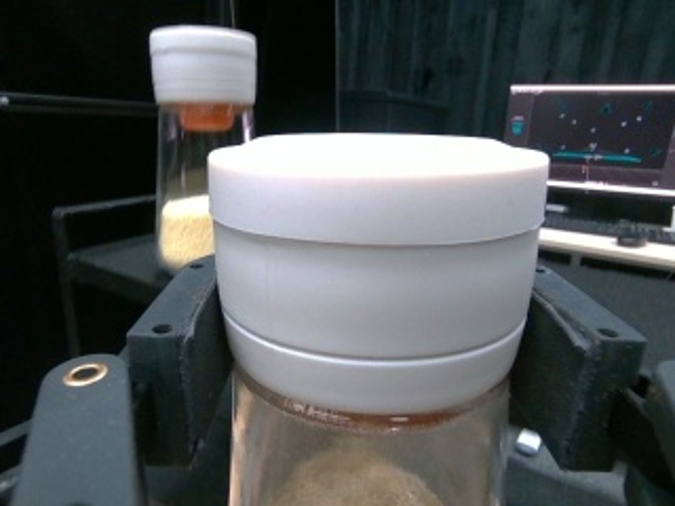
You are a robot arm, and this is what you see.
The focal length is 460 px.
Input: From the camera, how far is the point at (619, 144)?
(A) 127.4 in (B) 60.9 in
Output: B
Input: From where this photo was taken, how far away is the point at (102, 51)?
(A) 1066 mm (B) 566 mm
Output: A
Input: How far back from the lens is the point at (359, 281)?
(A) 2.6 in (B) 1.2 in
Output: A
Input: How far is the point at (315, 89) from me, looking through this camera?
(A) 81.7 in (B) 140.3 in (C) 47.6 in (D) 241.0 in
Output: C
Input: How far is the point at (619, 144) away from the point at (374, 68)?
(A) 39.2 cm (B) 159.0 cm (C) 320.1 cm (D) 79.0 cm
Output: B
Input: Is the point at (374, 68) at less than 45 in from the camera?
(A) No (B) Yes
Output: A
